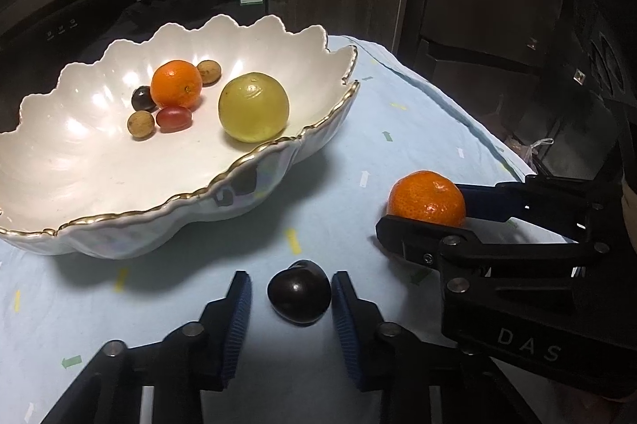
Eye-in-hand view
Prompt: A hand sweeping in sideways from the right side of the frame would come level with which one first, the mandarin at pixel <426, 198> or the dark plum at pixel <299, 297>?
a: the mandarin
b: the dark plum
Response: a: the mandarin

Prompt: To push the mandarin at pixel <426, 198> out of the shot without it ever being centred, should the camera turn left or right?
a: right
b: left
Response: b: left

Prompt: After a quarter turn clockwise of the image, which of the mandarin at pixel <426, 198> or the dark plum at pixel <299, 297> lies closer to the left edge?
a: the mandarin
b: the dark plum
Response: b: the dark plum

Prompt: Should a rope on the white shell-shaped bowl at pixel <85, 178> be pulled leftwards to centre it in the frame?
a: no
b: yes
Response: a: no

